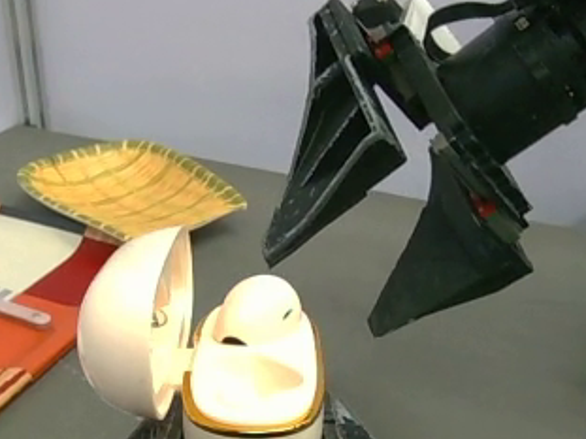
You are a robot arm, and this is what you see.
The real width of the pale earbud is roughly 14 mm.
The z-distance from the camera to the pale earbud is 133 mm.
